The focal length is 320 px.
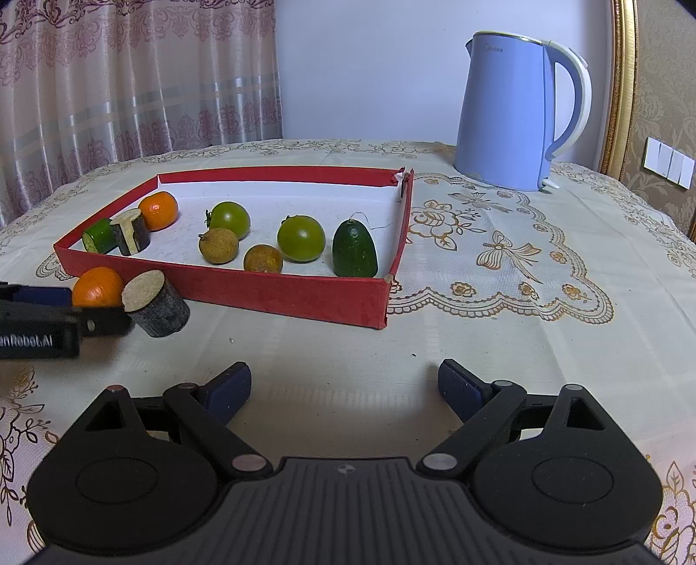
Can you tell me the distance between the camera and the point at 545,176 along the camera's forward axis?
0.393 metres

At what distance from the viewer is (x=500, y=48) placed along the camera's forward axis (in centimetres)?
31.0

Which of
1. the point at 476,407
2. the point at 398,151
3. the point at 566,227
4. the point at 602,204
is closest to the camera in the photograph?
the point at 476,407

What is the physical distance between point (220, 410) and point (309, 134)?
1333 mm

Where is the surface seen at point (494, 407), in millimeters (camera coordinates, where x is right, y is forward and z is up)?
(39, 76, -31)

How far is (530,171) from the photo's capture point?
38.8 centimetres

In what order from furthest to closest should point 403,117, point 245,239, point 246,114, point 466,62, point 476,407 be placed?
point 246,114 → point 403,117 → point 466,62 → point 245,239 → point 476,407

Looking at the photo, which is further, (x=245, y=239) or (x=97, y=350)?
(x=245, y=239)

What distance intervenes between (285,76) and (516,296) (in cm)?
134.1

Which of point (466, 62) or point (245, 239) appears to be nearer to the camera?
point (245, 239)

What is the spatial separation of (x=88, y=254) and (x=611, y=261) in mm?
487

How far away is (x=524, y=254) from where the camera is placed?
0.256 metres

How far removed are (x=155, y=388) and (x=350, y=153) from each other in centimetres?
47.7

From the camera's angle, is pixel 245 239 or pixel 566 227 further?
pixel 566 227

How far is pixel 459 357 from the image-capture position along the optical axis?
16.8cm

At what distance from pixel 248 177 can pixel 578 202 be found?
0.456m

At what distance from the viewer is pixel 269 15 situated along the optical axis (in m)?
0.968

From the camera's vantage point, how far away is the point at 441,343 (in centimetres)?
17.8

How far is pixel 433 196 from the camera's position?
35.9 cm

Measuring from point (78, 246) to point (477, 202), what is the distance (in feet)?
1.454

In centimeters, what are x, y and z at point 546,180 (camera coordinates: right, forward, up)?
(29.8, 39.6, 16.0)

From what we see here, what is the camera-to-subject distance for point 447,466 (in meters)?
0.054

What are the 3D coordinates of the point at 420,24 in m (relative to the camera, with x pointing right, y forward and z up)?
(0.247, 0.782, 0.863)
